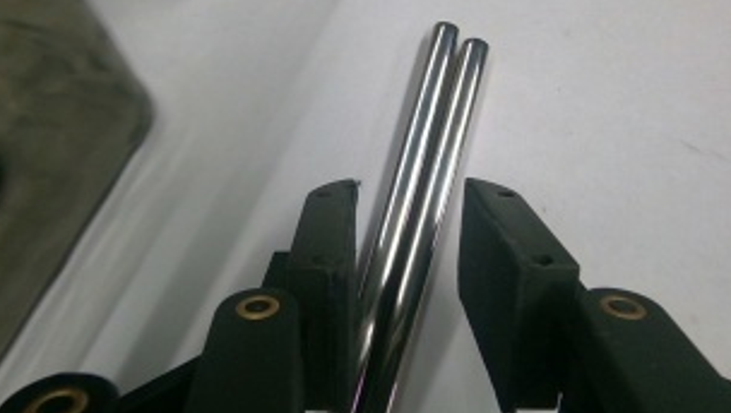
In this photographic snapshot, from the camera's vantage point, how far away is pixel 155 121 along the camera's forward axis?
129 mm

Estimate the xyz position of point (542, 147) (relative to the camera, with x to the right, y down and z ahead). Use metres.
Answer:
(0.044, -0.015, 0.129)

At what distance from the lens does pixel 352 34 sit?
138 millimetres

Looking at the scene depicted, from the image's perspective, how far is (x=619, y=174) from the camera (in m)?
0.127

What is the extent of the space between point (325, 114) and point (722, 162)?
100 mm

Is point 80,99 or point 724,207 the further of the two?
point 724,207

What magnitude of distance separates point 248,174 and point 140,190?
0.026 metres

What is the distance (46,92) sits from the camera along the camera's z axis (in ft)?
0.296

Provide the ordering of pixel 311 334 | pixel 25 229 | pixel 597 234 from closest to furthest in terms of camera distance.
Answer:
pixel 311 334
pixel 25 229
pixel 597 234

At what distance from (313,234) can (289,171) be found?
48 mm

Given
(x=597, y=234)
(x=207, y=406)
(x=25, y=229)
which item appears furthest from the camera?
(x=597, y=234)

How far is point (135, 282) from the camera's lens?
0.384 ft

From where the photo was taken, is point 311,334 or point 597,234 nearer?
point 311,334

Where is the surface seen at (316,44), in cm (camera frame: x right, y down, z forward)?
(-1.3, -4.3, 13.7)

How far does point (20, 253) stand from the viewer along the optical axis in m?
0.100

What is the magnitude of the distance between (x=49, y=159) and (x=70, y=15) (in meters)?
0.027

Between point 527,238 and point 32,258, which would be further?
point 32,258

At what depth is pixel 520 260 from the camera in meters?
0.073

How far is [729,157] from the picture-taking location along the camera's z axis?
0.425ft

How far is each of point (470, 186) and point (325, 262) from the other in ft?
0.115

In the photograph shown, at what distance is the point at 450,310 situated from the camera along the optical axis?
0.116 meters

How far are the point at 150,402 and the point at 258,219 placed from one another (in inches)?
2.48

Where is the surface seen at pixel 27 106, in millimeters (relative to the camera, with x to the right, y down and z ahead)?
(-57, -17, 87)
